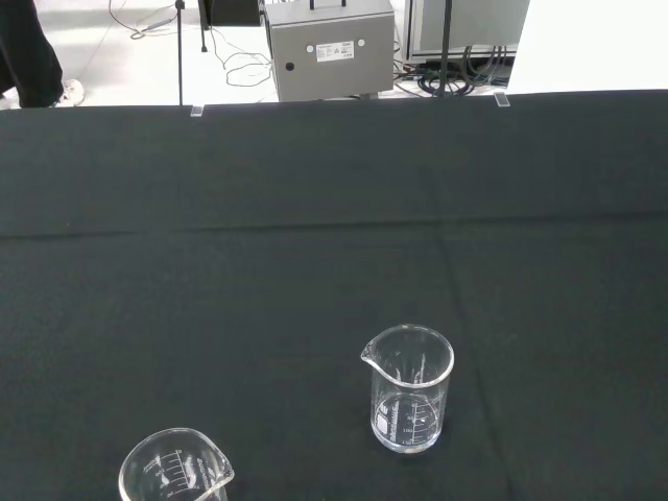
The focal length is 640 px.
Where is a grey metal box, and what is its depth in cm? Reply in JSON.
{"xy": [332, 46], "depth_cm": 205.5}
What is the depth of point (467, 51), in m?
2.32
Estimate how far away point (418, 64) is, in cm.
250.9
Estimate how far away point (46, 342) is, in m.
0.66
